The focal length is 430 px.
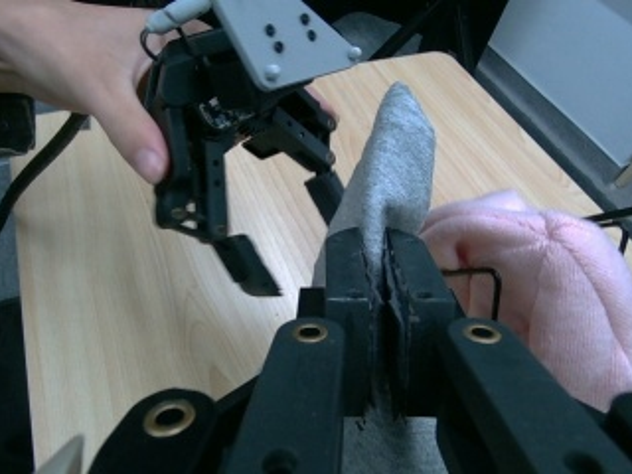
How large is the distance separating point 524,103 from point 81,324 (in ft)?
5.49

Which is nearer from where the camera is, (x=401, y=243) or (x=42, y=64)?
(x=401, y=243)

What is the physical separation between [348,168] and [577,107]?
1300 millimetres

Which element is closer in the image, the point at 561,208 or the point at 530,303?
the point at 530,303

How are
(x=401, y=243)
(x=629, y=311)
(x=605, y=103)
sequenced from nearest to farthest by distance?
1. (x=401, y=243)
2. (x=629, y=311)
3. (x=605, y=103)

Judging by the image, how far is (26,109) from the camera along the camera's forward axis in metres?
0.28

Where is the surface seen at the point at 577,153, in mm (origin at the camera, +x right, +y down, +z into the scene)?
(914, -293, 1449)

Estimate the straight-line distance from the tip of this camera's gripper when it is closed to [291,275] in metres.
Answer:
0.29

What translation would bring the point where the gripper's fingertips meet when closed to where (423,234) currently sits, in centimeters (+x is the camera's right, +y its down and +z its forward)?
(4.6, -0.8, 12.4)

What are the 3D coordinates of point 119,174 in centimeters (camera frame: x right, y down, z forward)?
(-20.5, -6.5, 45.7)

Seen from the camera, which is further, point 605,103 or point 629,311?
point 605,103

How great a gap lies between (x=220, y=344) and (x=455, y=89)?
0.47m

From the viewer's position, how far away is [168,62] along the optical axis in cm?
20.5

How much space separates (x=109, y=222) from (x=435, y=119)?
40.9 cm

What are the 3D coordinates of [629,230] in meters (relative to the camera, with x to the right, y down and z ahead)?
(0.962, -0.021, 1.266)

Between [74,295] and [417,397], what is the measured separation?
374 millimetres

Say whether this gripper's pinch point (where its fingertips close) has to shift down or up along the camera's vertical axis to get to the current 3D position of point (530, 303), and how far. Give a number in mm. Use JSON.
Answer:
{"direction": "down", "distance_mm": 26}

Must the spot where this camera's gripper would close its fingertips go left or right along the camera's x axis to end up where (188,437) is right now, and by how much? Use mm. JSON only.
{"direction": "left", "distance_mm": 29}

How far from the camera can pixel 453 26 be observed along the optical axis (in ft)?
4.61

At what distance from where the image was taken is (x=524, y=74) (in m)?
1.56

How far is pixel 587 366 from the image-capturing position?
0.20 meters

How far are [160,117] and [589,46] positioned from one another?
60.83 inches

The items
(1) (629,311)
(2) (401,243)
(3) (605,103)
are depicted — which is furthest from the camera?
(3) (605,103)

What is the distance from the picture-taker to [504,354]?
6.2 centimetres

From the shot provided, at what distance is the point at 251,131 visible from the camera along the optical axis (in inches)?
9.25

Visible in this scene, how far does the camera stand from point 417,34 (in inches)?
61.18

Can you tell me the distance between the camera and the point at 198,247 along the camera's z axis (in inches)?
16.24
